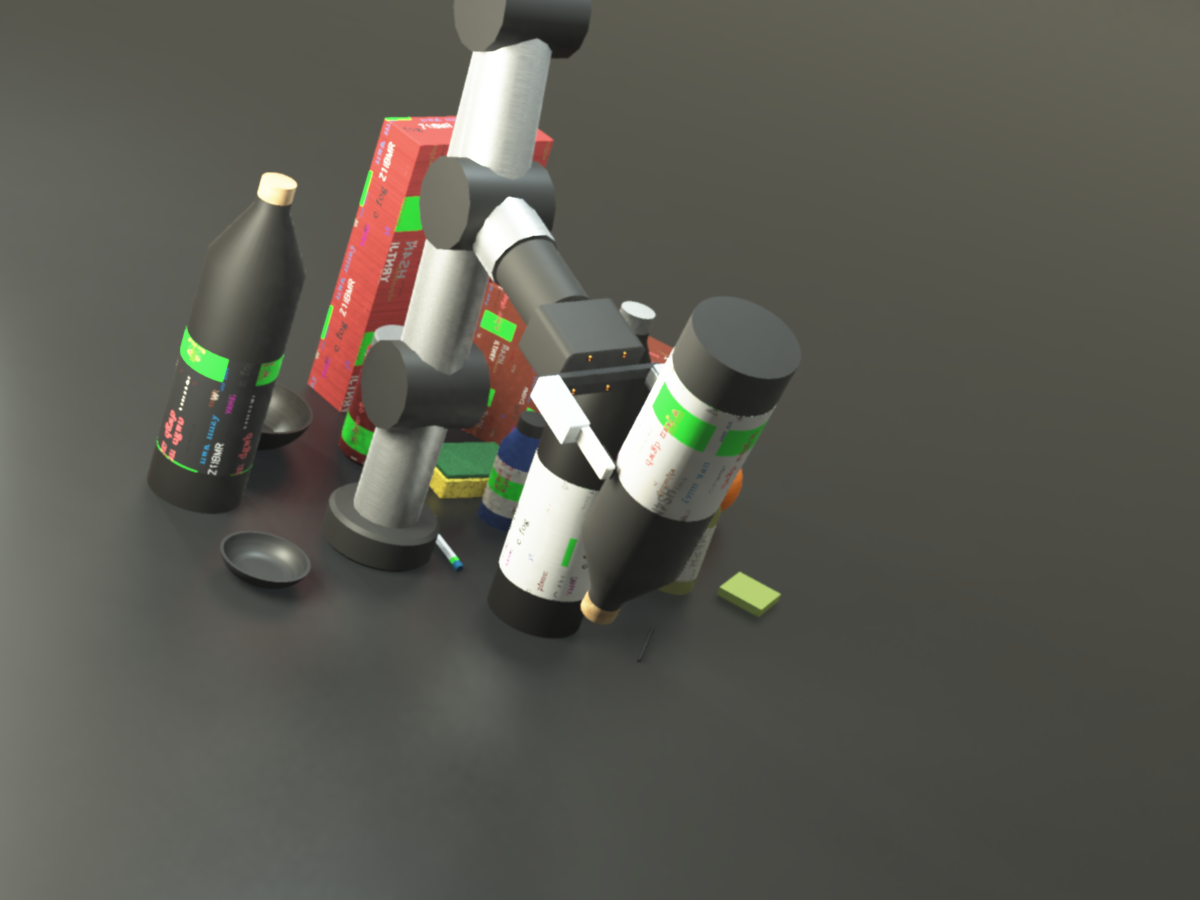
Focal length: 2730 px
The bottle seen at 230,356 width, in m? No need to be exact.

0.1 m

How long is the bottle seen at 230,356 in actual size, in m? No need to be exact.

0.3 m

